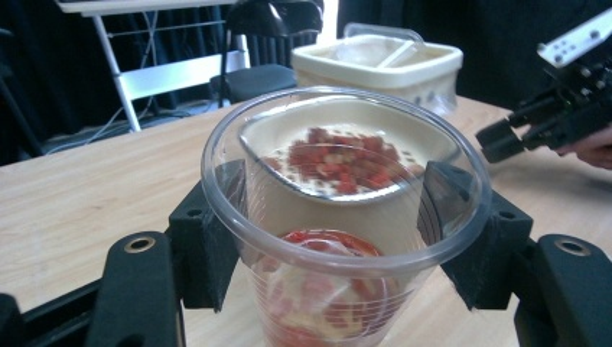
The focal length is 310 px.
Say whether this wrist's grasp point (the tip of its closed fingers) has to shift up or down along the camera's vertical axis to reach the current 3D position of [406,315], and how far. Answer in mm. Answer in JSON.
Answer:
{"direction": "down", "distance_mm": 106}

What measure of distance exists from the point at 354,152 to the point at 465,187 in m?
0.055

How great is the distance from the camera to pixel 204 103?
232.6 centimetres

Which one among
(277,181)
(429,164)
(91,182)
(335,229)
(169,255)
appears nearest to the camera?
(169,255)

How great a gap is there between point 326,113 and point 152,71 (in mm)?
2021

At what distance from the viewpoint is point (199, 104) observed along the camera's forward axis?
2.293m

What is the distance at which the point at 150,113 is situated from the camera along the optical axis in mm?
2104

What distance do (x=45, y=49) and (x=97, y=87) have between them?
0.293 m

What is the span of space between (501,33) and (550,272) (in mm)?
1506

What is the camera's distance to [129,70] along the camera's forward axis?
189.7 centimetres

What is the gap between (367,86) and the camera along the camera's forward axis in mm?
302

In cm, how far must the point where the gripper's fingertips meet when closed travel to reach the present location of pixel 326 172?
2.7

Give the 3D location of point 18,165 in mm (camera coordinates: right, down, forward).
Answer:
(-428, -12, 462)

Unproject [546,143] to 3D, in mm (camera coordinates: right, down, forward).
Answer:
(260, -33, 337)

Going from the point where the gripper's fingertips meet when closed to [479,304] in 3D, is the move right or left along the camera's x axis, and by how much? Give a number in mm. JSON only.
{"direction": "right", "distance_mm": 35}

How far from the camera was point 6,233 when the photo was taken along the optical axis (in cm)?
34.1

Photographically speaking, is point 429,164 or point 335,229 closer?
point 429,164

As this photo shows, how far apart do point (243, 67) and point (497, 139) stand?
6.088 feet

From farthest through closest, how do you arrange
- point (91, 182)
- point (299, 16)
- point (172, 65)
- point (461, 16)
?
point (172, 65), point (461, 16), point (299, 16), point (91, 182)

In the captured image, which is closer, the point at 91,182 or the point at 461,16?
the point at 91,182

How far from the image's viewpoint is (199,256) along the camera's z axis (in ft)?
0.248

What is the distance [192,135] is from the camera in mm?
531

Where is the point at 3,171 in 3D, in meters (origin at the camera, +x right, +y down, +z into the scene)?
(-0.437, -0.004, 0.450)

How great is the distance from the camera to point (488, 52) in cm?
130.5

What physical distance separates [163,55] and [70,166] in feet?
5.887

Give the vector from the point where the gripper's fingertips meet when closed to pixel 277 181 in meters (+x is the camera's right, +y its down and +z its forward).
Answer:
(-0.021, -0.004, 0.015)

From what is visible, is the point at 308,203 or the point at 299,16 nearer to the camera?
the point at 308,203
